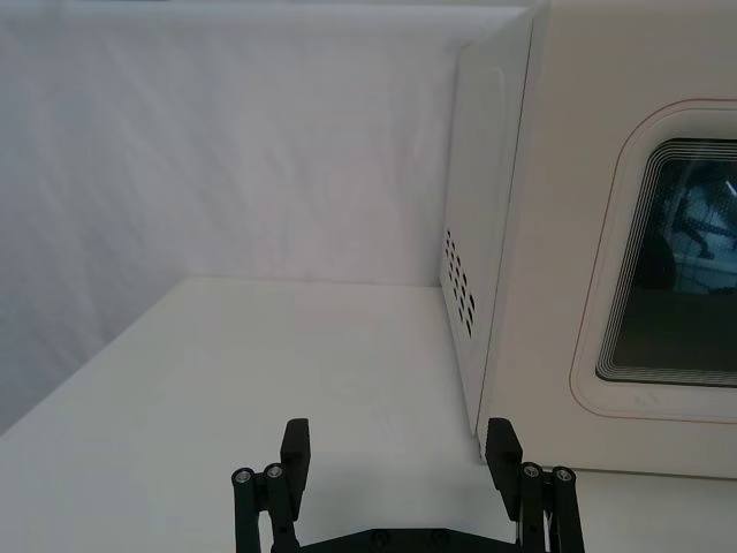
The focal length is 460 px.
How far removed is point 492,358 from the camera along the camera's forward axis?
0.237m

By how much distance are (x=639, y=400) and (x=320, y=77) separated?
394 mm

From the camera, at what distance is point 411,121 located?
472 millimetres

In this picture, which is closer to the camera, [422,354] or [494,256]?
[494,256]

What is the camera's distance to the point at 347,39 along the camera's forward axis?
44.3 cm

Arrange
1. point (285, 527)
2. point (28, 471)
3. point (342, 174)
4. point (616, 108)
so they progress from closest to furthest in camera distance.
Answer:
point (285, 527) → point (616, 108) → point (28, 471) → point (342, 174)

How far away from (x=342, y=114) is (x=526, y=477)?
40.5 cm

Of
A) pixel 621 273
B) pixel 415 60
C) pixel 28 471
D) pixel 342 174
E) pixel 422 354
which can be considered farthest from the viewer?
pixel 342 174

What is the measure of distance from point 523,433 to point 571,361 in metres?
0.052

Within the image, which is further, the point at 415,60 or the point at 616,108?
the point at 415,60

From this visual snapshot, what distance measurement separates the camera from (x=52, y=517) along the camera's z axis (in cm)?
23.7

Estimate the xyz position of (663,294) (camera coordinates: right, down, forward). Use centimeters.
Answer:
(14.1, 0.9, 21.9)

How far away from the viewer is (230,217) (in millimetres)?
518

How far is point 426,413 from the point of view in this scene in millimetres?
327

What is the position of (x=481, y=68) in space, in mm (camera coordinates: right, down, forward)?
(75, -143, 313)

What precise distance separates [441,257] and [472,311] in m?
0.223

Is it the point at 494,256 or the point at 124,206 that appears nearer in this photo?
the point at 494,256

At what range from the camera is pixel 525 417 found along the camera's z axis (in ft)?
0.811

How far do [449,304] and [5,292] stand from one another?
1.797ft

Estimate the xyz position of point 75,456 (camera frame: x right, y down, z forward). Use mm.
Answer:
(-181, 110, 275)

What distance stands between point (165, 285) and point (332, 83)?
30.9 centimetres

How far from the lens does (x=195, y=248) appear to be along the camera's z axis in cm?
53.4

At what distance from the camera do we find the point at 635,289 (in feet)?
0.715
